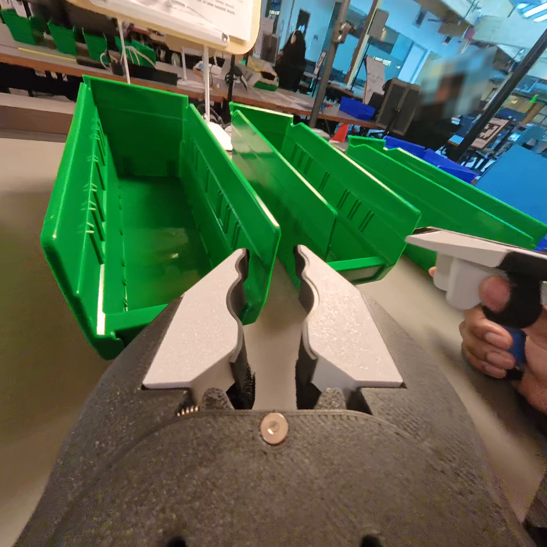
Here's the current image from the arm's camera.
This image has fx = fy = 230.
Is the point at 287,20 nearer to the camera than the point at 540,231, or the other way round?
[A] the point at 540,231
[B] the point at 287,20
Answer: [A]
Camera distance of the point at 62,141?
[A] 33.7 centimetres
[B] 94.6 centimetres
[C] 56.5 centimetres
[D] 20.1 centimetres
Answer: [A]
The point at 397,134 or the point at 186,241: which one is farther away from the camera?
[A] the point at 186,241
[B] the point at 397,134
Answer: [B]
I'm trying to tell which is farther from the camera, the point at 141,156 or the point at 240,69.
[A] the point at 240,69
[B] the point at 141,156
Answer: [A]
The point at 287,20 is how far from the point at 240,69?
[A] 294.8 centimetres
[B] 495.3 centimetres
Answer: [B]
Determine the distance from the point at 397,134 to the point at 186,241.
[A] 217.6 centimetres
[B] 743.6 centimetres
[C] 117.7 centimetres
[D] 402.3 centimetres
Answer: [A]
